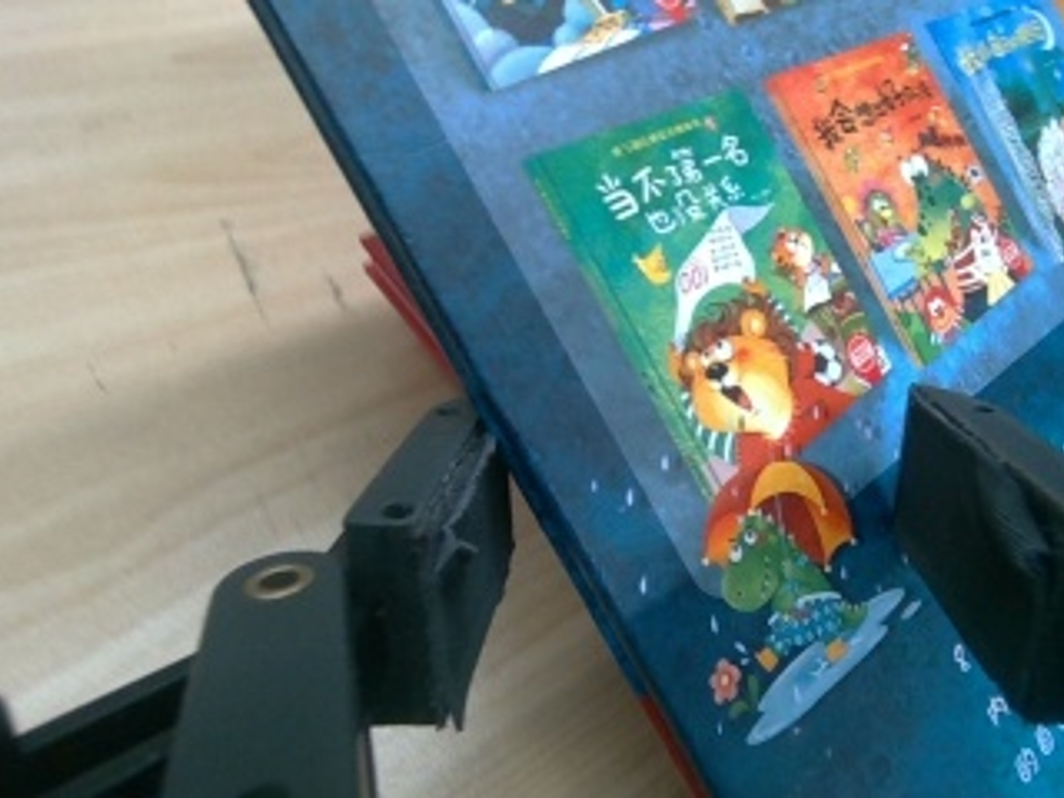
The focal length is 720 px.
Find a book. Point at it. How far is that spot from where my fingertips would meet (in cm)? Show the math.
Where the fingertips would meet: at (691, 447), depth: about 11.4 cm
Book: at (926, 217), depth: about 11.8 cm
Ahead = object depth - fingertip depth = 11.8 - 11.4 = 0.4 cm
Right of the fingertips: about 3.9 cm
Down from the fingertips: about -3.7 cm
Straight-line distance = sqrt(ahead^2 + right^2 + down^2) = sqrt(0.4^2 + 3.9^2 + (-3.7)^2) = 5.4 cm
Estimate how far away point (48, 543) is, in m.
0.162
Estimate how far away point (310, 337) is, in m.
0.204
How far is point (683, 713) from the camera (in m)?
0.081
